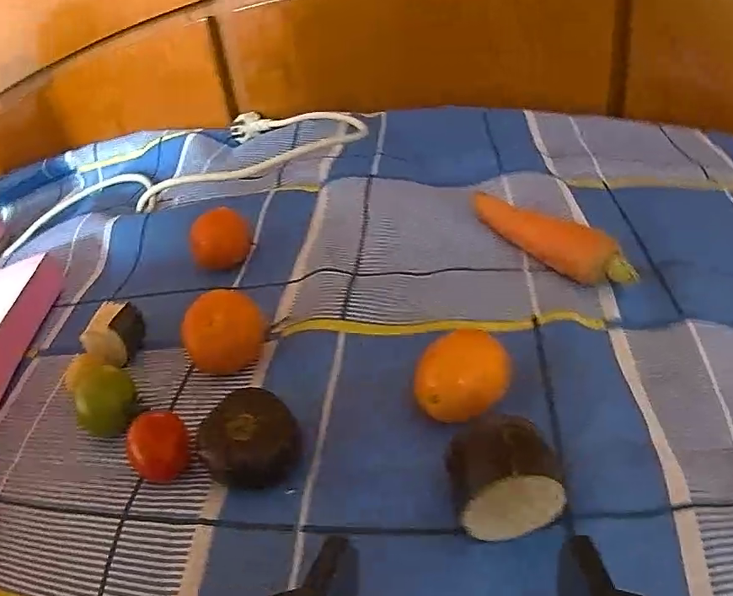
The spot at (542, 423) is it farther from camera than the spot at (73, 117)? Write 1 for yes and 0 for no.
0
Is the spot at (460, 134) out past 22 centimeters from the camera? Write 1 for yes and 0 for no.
1
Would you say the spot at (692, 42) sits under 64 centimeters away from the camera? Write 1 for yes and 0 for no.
1
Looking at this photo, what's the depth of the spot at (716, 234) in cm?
27.9
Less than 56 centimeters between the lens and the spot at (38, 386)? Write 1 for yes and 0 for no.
1
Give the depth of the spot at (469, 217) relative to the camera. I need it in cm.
32.3
